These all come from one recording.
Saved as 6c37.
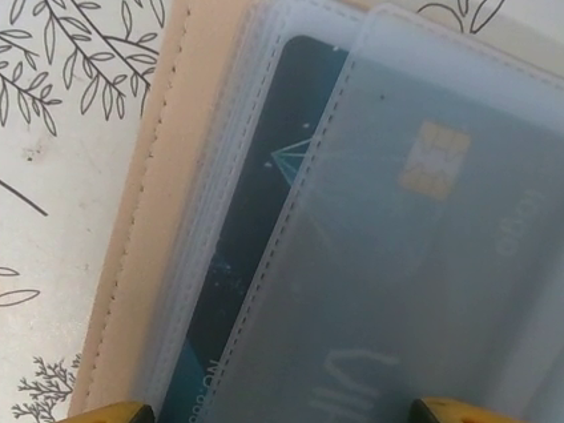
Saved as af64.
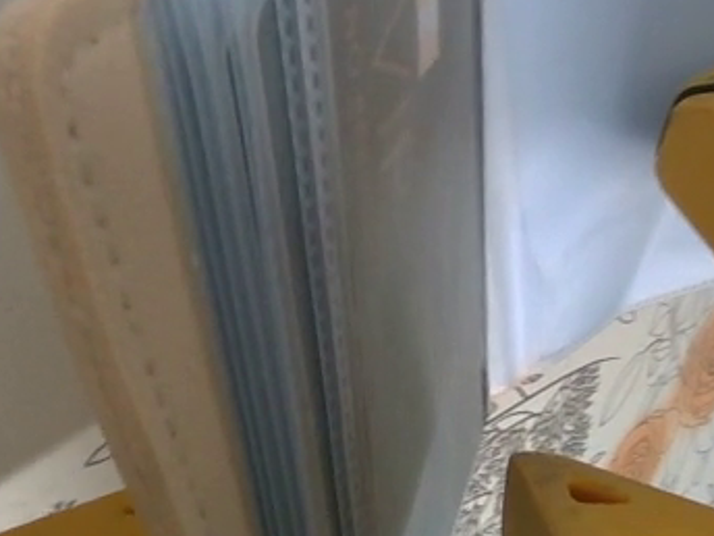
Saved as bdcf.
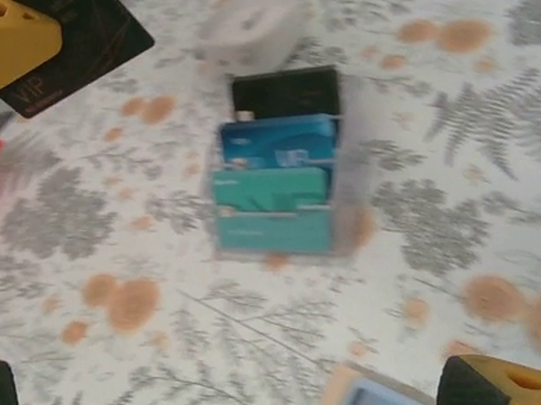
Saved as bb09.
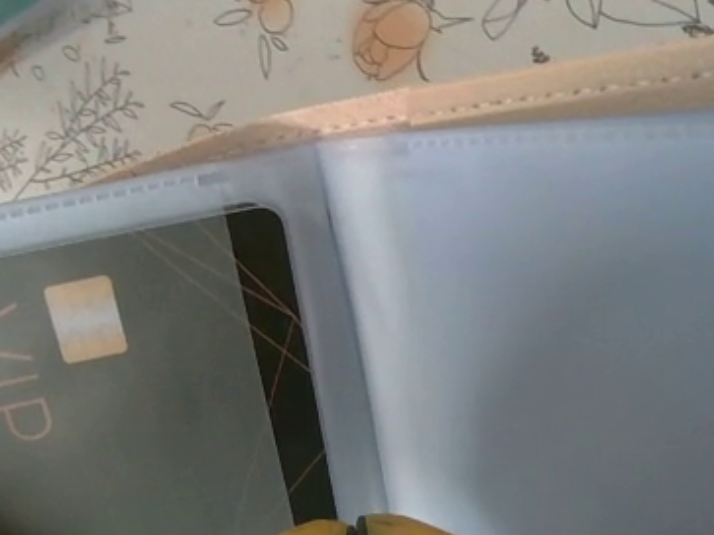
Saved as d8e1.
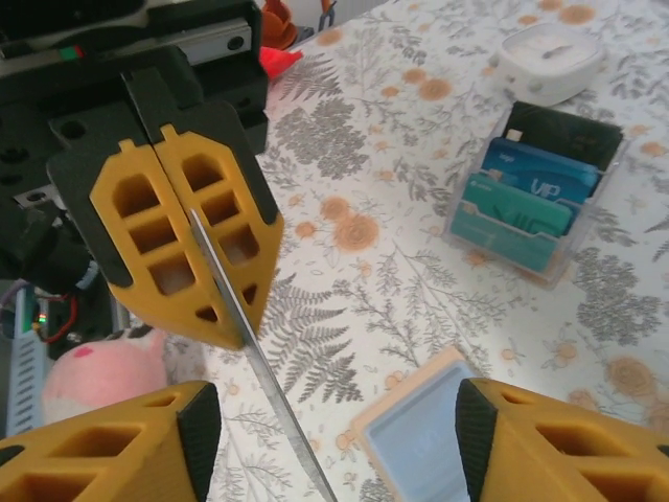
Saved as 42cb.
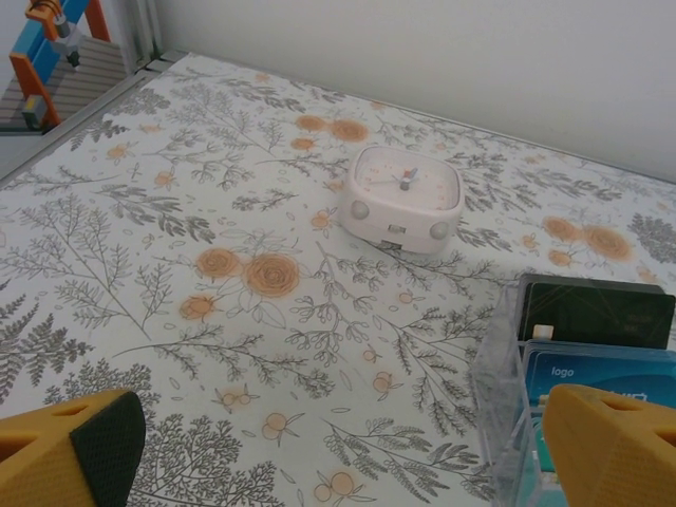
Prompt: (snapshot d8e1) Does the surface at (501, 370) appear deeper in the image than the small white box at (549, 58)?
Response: no

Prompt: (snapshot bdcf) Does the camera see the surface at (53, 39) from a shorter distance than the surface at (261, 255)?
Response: yes

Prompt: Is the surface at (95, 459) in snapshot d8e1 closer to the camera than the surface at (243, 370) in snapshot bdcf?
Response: yes

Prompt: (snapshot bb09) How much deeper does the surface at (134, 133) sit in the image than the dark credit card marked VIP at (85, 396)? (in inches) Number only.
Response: 4.1

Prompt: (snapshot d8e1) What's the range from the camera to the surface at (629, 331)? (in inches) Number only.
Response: 12.2

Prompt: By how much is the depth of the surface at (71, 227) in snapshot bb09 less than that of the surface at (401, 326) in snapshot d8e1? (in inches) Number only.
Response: 10.2

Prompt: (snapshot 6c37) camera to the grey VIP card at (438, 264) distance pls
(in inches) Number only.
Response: 3.4

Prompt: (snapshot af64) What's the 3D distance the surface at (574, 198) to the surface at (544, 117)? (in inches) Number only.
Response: 0.7

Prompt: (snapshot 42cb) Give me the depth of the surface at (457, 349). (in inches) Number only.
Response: 11.0

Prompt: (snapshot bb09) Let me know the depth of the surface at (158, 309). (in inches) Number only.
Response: 4.1

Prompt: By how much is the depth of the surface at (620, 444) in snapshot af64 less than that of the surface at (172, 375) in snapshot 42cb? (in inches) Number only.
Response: 1.5

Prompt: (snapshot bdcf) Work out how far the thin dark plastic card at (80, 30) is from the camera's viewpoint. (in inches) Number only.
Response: 9.2

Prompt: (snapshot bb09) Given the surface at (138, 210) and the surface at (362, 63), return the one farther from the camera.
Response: surface at (362, 63)

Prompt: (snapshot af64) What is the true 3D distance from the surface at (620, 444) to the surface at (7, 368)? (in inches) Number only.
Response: 6.2

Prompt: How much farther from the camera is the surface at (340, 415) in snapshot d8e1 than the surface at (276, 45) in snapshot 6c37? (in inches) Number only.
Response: 9.8

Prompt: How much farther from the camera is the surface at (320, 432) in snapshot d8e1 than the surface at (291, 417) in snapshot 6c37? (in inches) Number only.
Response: 9.4

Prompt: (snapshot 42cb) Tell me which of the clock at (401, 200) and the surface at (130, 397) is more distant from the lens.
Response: clock at (401, 200)

